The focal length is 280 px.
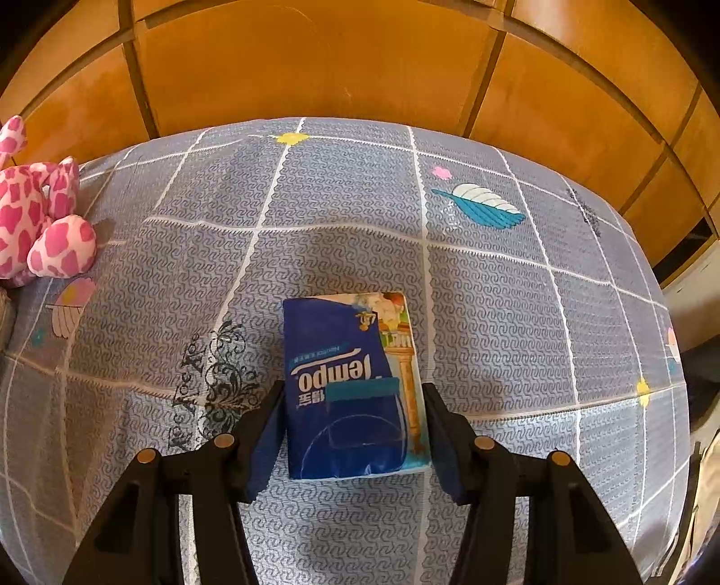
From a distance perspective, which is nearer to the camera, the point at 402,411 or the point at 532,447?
the point at 402,411

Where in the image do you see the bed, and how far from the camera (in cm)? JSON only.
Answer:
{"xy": [495, 293], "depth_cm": 15.3}

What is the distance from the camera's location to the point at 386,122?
0.259 m

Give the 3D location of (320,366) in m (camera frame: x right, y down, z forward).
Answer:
(-0.013, 0.020, 0.101)

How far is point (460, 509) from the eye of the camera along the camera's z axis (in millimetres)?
98

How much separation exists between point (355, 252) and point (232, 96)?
0.832 feet

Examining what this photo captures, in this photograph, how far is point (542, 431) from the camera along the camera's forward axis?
0.385 feet

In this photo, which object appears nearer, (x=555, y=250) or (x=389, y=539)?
(x=389, y=539)

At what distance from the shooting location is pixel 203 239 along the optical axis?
148 mm

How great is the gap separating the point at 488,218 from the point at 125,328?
0.833 feet

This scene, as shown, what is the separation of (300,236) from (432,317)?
87mm

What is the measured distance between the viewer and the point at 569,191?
0.238 metres

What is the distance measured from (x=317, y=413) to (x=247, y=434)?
26mm

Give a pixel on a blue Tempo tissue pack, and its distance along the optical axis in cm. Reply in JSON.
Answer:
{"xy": [351, 383], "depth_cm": 9.8}

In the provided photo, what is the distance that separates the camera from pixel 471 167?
0.702 ft

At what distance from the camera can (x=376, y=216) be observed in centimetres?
16.8

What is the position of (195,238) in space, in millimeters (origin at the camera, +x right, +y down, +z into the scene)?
(-99, -47, 148)

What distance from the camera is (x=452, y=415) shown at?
8.9 centimetres

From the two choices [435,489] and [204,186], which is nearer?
[435,489]
